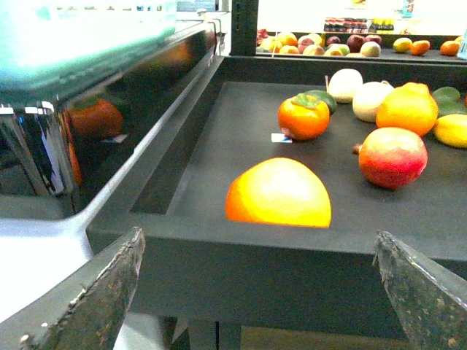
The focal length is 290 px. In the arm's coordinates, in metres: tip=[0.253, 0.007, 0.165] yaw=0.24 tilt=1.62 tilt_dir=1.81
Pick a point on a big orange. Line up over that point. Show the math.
Big orange: pixel (303, 114)
Spot straight below the gripper: below the image
Offset right in the image ≈ 0.108 m
Offset up in the image ≈ 0.388 m
Image right, in the arm's axes = (cos(yaw), sin(yaw)) = (cos(0.24), sin(0.24)) = (0.971, 0.238)
Image up, in the arm's axes = (-sin(yaw), cos(yaw)) = (-0.238, 0.971)
Move = offset right × image right + offset up × image up = 0.108 × (0.971, 0.238) + 0.388 × (-0.238, 0.971) = (0.013, 0.402) m
New position = tip + move = (0.253, 0.007) + (0.013, 0.402) = (0.266, 0.409) m
Distance to move = √(0.013² + 0.402²) = 0.402 m
Already lined up (within 0.02 m)? 0.402 ≥ 0.02, so no
